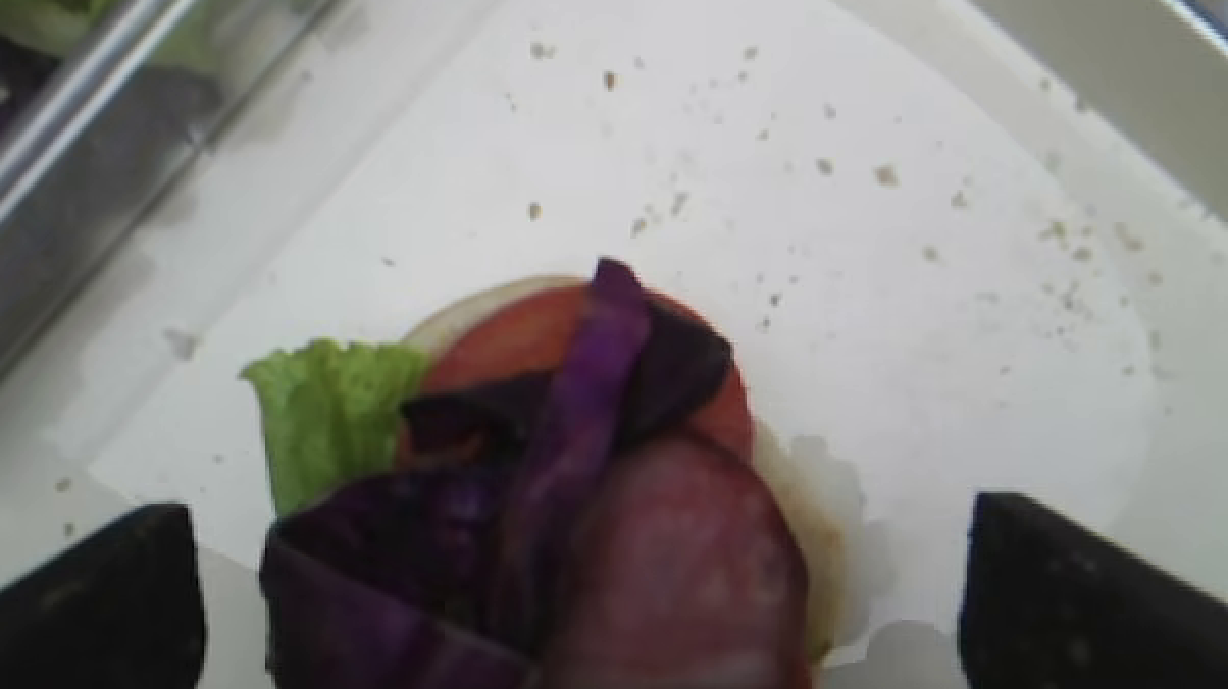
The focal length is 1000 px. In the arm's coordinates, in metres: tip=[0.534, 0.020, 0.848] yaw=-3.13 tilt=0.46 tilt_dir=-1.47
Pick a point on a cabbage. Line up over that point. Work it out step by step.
Cabbage: at (476, 549)
Going straight down, the gripper lands at: (590, 544)
Offset right in the picture ≈ -0.015 m
Offset up in the picture ≈ 0.001 m
Picture right, in the arm's axes = (cos(yaw), sin(yaw)) = (cos(-3.13), sin(-3.13)) = (-1.000, -0.012)
Picture up, in the arm's axes = (-sin(yaw), cos(yaw)) = (0.012, -1.000)
Move = offset right * picture right + offset up * picture up = -0.015 * (-1.000, -0.012) + 0.001 * (0.012, -1.000) = (0.015, -0.001) m
Target = tip + move = (0.534, 0.020) + (0.015, -0.001) = (0.549, 0.019) m
Distance to move = sqrt(0.015^2 + (-0.001)^2) = 0.015 m
Already lined up (within 0.02 m)? 0.015 < 0.02, so yes
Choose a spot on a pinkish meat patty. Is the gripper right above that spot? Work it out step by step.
Pinkish meat patty: at (668, 661)
Going straight down, the gripper lands at: (590, 544)
Offset right in the picture ≈ 0.011 m
Offset up in the picture ≈ -0.016 m
Picture right, in the arm's axes = (cos(yaw), sin(yaw)) = (cos(-3.13), sin(-3.13)) = (-1.000, -0.012)
Picture up, in the arm's axes = (-sin(yaw), cos(yaw)) = (0.012, -1.000)
Move = offset right * picture right + offset up * picture up = 0.011 * (-1.000, -0.012) + (-0.016) * (0.012, -1.000) = (-0.011, 0.016) m
Target = tip + move = (0.534, 0.020) + (-0.011, 0.016) = (0.523, 0.036) m
Distance to move = sqrt((-0.011)^2 + 0.016^2) = 0.019 m
Lined up (within 0.02 m)? 0.019 < 0.02, so yes
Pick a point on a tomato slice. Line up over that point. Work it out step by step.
Tomato slice: at (708, 416)
Going straight down, the gripper lands at: (590, 544)
Offset right in the picture ≈ 0.018 m
Offset up in the picture ≈ 0.019 m
Picture right, in the arm's axes = (cos(yaw), sin(yaw)) = (cos(-3.13), sin(-3.13)) = (-1.000, -0.012)
Picture up, in the arm's axes = (-sin(yaw), cos(yaw)) = (0.012, -1.000)
Move = offset right * picture right + offset up * picture up = 0.018 * (-1.000, -0.012) + 0.019 * (0.012, -1.000) = (-0.018, -0.019) m
Target = tip + move = (0.534, 0.020) + (-0.018, -0.019) = (0.516, 0.001) m
Distance to move = sqrt((-0.018)^2 + (-0.019)^2) = 0.026 m
Already lined up (within 0.02 m)? 0.026 >= 0.02, so no
